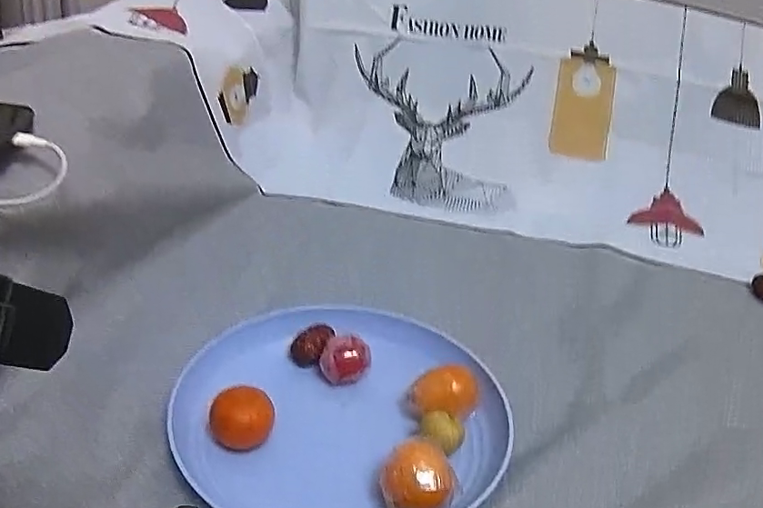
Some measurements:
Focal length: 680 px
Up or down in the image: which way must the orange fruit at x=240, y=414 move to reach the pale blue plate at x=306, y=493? down
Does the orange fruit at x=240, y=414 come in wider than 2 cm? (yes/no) Yes.
